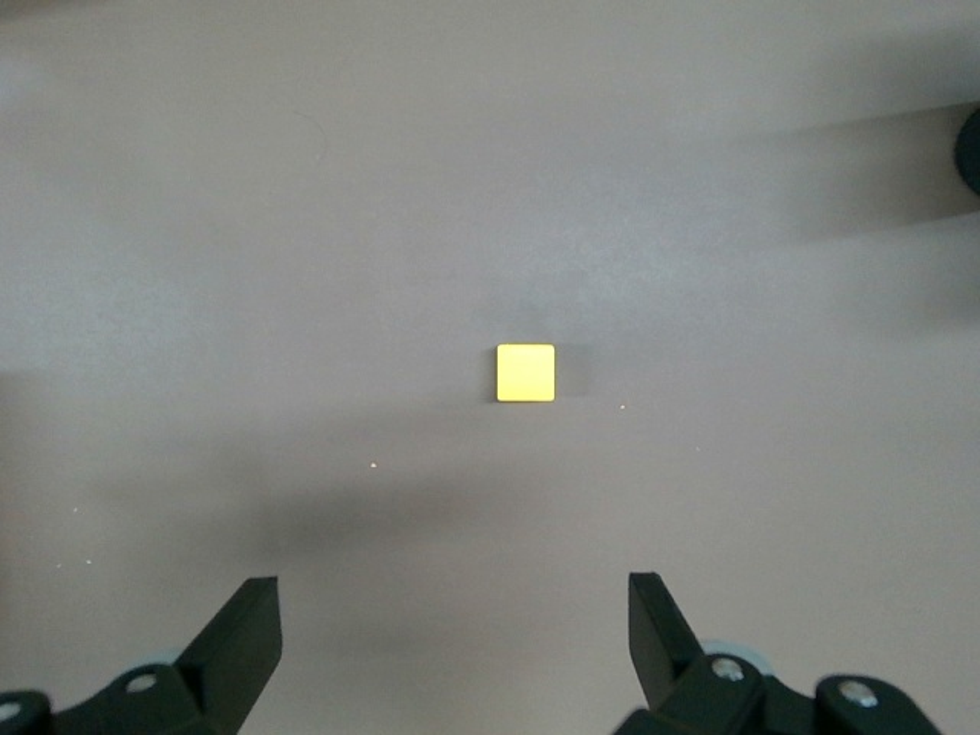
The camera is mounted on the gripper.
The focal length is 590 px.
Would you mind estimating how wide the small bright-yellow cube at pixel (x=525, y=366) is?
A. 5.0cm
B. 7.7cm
A.
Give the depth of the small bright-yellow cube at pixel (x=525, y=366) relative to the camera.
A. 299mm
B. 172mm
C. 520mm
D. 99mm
C.
